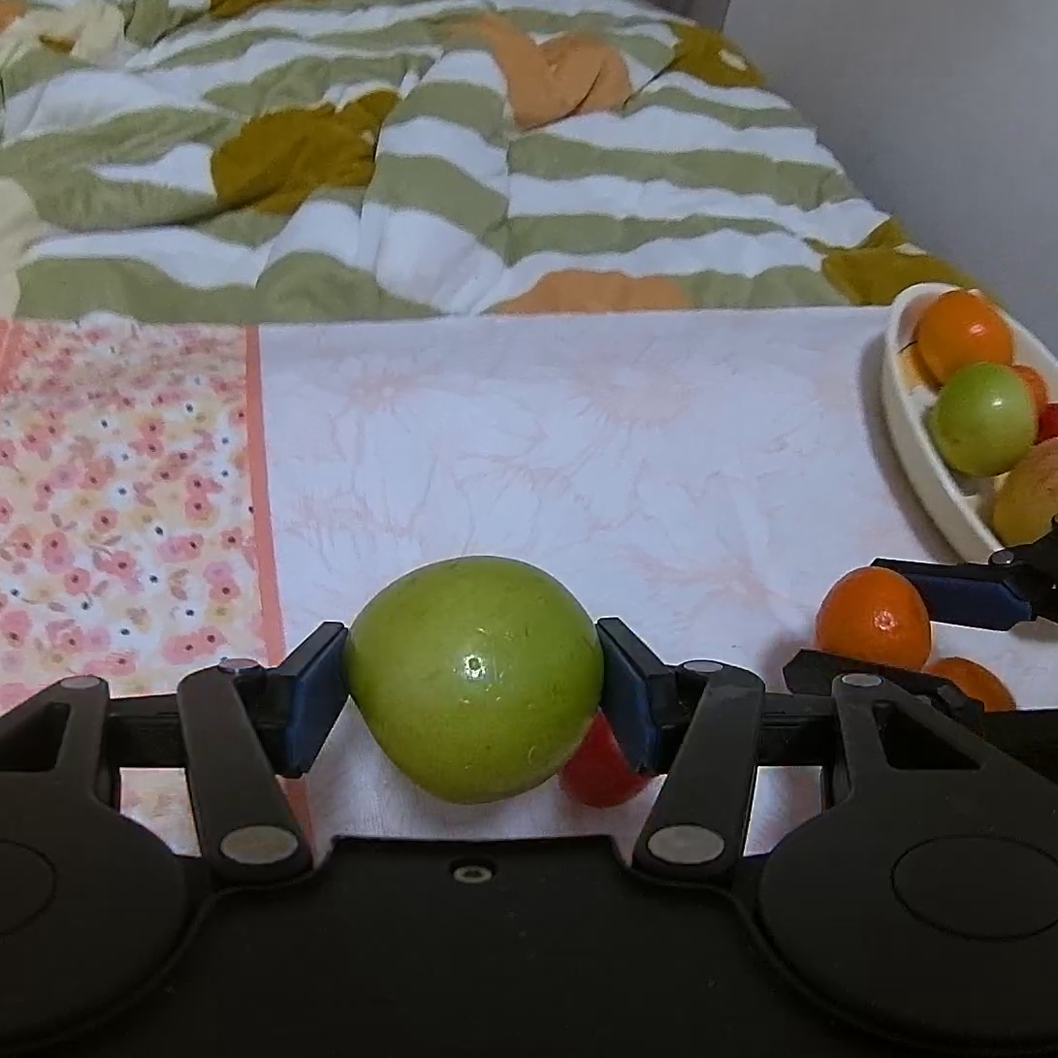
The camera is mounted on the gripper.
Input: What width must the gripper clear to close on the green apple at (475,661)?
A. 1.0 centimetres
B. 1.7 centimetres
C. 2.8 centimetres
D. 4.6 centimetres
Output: D
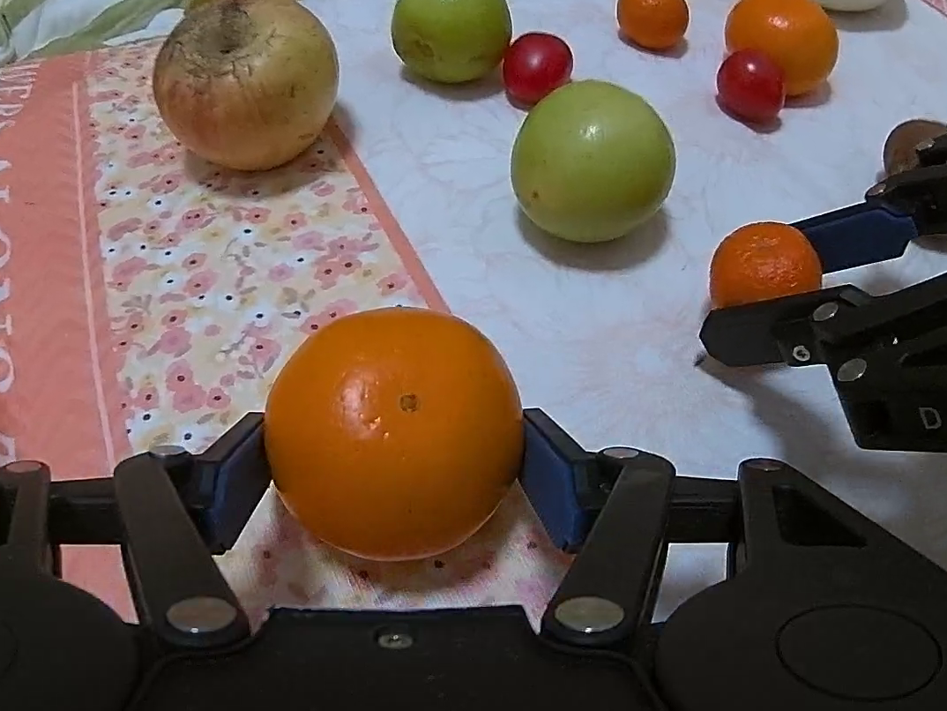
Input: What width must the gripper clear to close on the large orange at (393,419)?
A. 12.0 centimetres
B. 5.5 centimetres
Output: B
